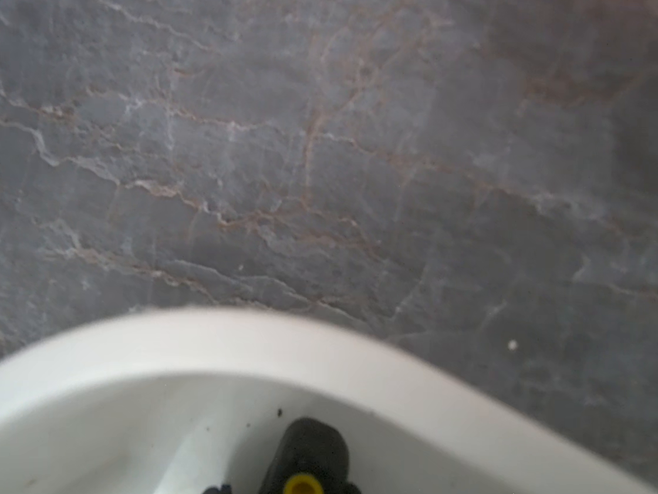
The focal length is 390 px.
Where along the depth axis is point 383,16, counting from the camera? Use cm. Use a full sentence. Looking through the camera, point 383,16 is about 11.2 centimeters away.
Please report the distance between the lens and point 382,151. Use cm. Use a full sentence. The z-distance from the camera to point 382,151 is 10.7 centimeters.
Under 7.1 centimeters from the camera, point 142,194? No
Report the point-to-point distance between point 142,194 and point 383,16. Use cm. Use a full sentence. A straight line from point 142,194 to point 383,16 would be 7.9 centimeters long.
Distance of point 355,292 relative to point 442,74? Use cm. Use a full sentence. A string stretched from point 442,74 to point 355,292 would measure 5.7 centimeters.
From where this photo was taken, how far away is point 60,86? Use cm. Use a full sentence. In this image, the depth of point 60,86 is roughly 10.9 centimeters.
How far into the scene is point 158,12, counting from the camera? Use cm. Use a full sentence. Measured from the camera, point 158,12 is 11.2 centimeters away.
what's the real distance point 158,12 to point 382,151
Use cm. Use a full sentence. Measured in 3D, the distance from point 158,12 to point 382,151 is 7.4 centimeters.
